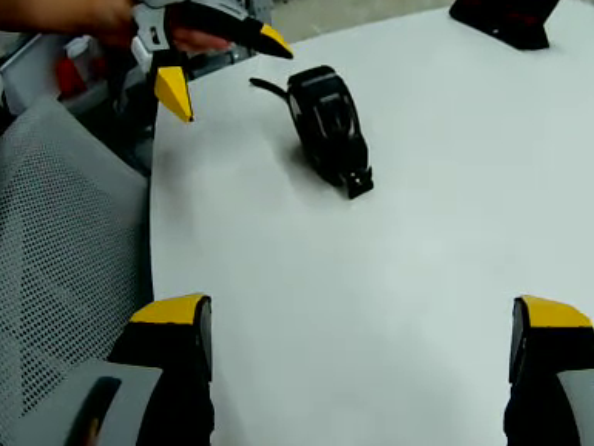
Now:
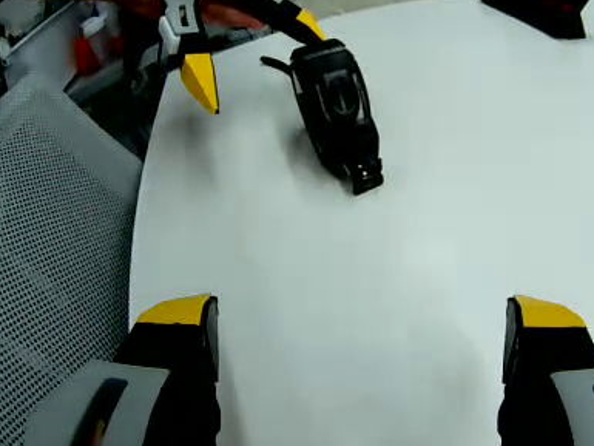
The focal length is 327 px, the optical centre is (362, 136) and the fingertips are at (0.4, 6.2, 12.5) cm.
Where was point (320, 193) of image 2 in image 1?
[317, 200]
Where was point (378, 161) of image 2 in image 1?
[369, 169]
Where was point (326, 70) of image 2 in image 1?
[322, 94]
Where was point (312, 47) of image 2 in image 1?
[304, 72]
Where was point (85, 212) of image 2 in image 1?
[100, 228]
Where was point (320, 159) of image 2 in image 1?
[316, 170]
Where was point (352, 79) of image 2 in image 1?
[344, 100]
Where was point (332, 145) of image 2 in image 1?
[328, 158]
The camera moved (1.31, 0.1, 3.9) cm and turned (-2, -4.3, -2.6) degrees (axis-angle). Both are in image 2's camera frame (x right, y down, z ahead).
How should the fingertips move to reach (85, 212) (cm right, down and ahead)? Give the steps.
In image 1: (100, 228)
Lens distortion: too large to triangulate
Depth ≈ 20.7 cm
Right of the camera ≈ -24.6 cm
Down from the camera ≈ 6.7 cm
Offset = (right, down, depth) - fingertips = (-24.6, 6.7, 20.7) - (0.4, 6.2, 12.5) = (-25.0, 0.5, 8.2) cm
Would closing now pinch that exact spot? no
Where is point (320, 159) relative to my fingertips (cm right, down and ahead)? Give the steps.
In image 1: (316, 170)
Lens distortion: small
With the camera's turn undone = (316, 170) rotated by (2, 4.3, 2.6) degrees = (340, 157)
Parallax in x = 340 - 320 = 20 px
Pixels from centre = 340 - 362 = -22 px
Depth = (focal length * move right - pixels from centre * move ahead) / parallax = (327 * 1.31 - (-22) * 3.9) / 20 = (428.37 - (-85.8)) / 20 = 514.17 / 20 = 25.7 cm
Right of the camera = (x - centre x) * depth / focal length = (320 - 362) * 25.7 / 327 = -3.3 cm
Down from the camera = (y - centre y) * depth / focal length = (159 - 136) * 25.7 / 327 = 1.8 cm
Offset = (right, down, depth) - fingertips = (-3.3, 1.8, 25.7) - (0.4, 6.2, 12.5) = (-3.7, -4.4, 13.2) cm
Would closing now pinch that exact spot? no
